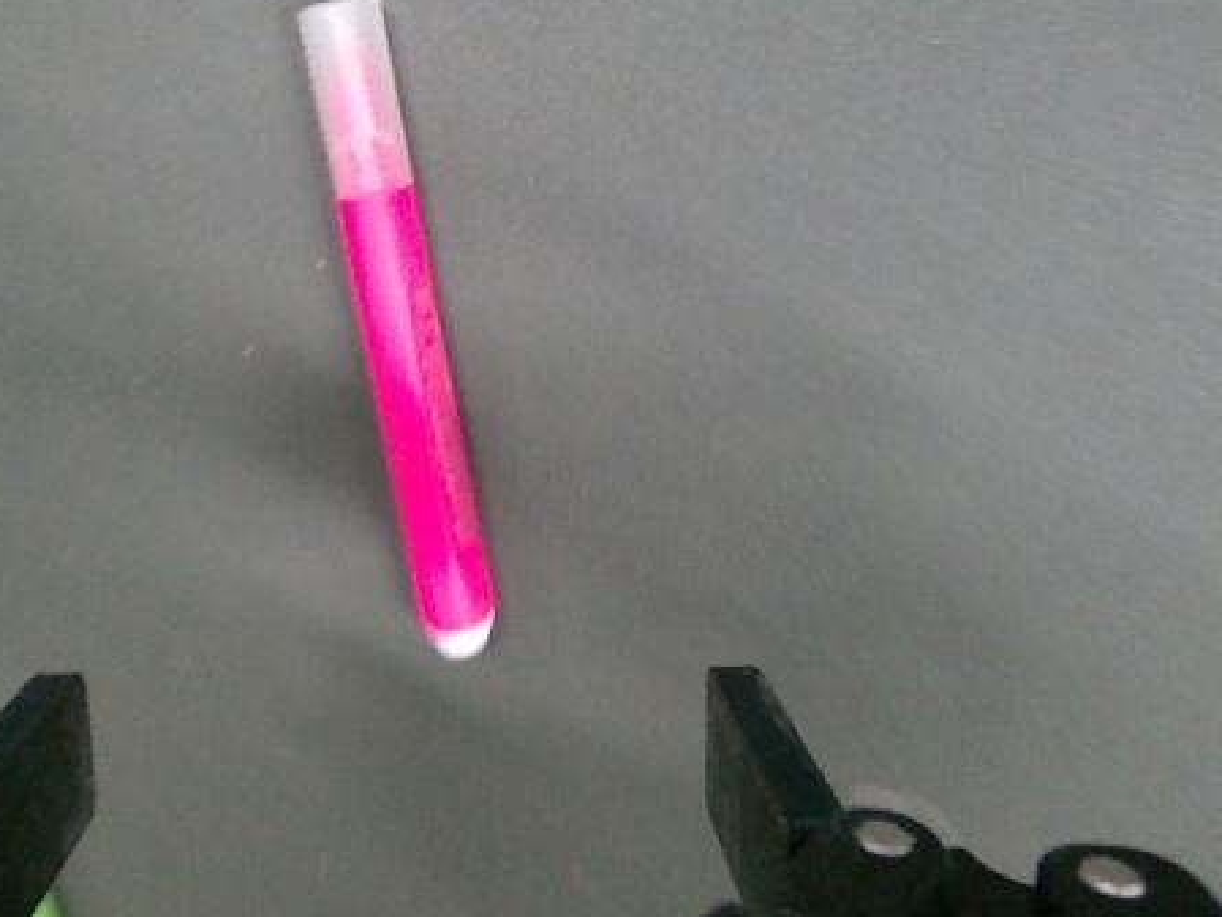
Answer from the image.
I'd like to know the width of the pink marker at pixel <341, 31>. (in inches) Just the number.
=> 0.6
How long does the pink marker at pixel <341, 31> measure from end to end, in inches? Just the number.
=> 5.3
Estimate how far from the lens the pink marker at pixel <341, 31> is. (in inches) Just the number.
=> 7.7
